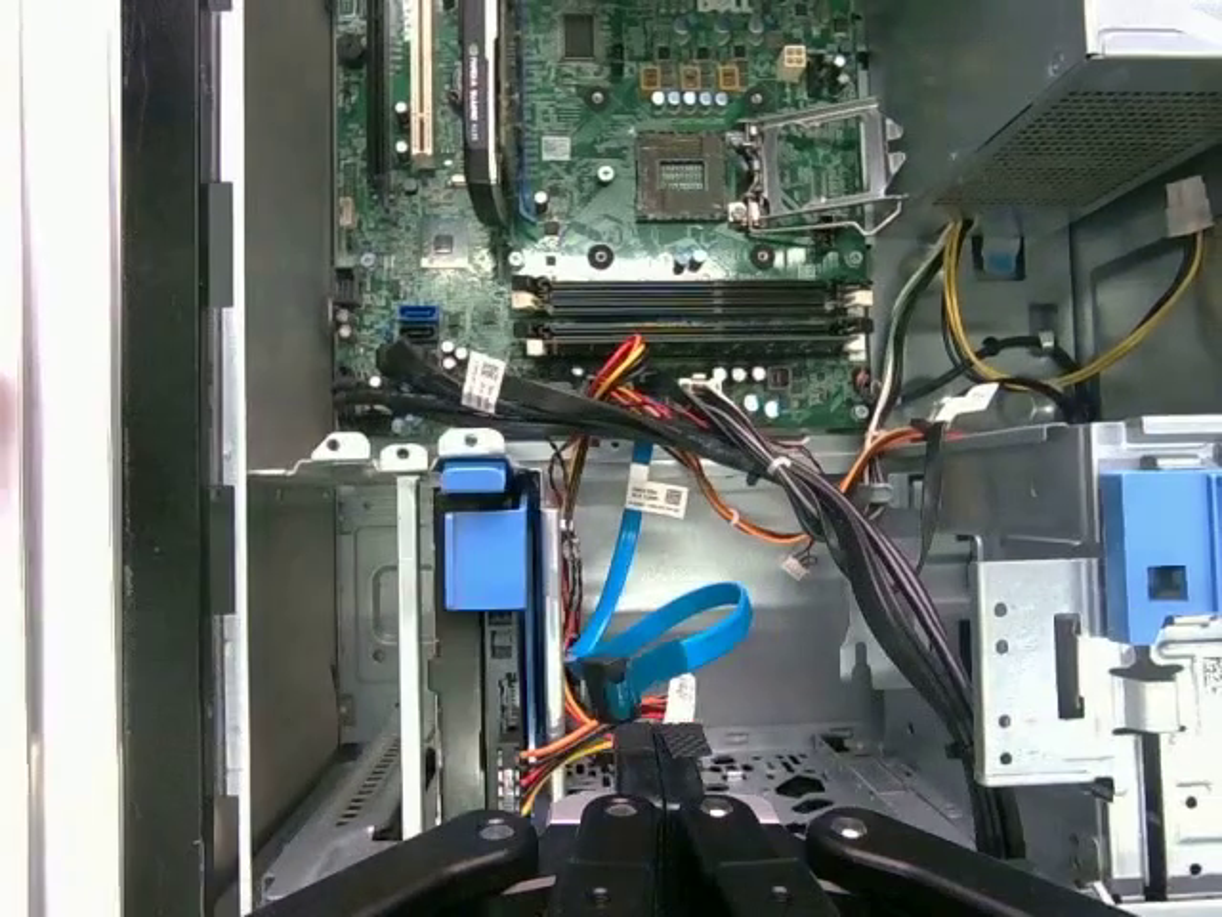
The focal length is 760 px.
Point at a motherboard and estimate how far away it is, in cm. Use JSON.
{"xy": [632, 190], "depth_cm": 34.9}
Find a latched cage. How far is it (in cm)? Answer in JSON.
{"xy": [1125, 629], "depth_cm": 19.7}
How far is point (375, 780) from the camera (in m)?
0.281
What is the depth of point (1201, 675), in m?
0.205
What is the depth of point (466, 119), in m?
0.277
